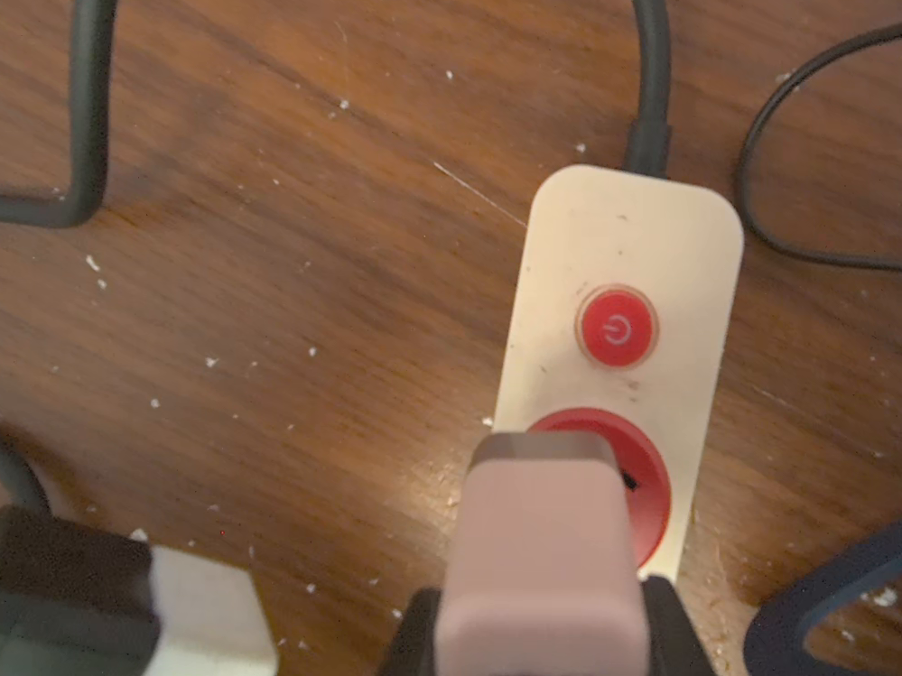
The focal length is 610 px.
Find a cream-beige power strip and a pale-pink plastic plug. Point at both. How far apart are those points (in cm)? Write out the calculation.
Cream-beige power strip: pixel (621, 236), depth ≈ 14.5 cm
Pale-pink plastic plug: pixel (538, 534), depth ≈ 7.9 cm
Difference in the image plane ≈ 4.6 cm
Depth difference = 14.5 − 7.9 = 6.6 cm
Straight-line distance = √(difference in the image plane² + depth difference²) = √(4.6² + 6.6²) = 8.0 cm
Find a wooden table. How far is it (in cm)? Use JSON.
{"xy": [283, 8], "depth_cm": 16.0}
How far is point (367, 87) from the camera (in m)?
0.16
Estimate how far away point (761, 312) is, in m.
0.15
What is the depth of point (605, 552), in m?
0.08
